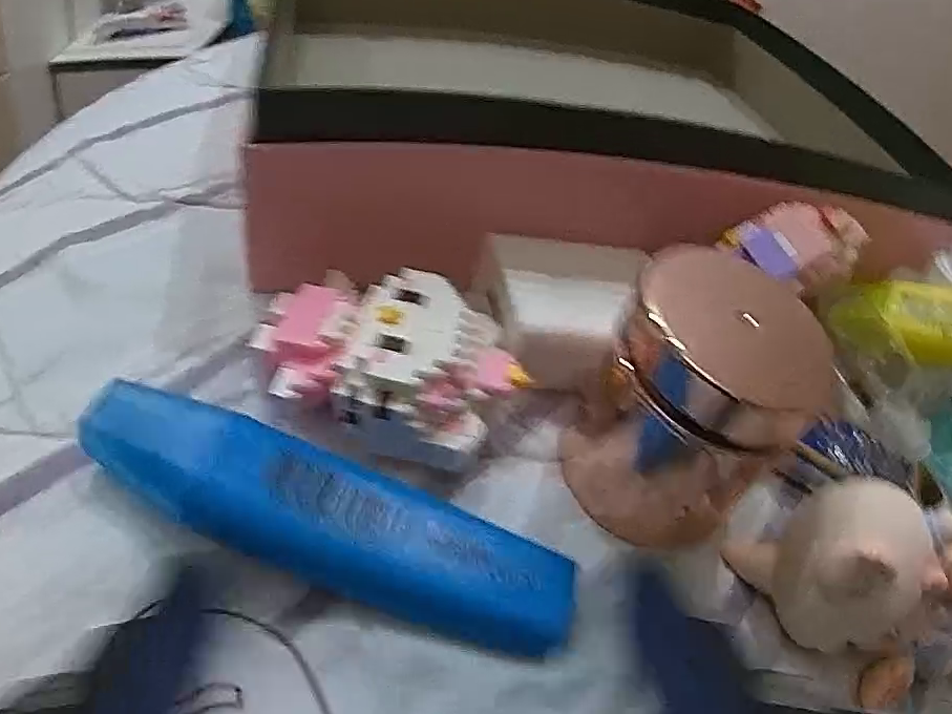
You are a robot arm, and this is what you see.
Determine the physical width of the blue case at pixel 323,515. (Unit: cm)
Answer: 2.3
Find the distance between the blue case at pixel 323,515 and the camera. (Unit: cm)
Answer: 10.9
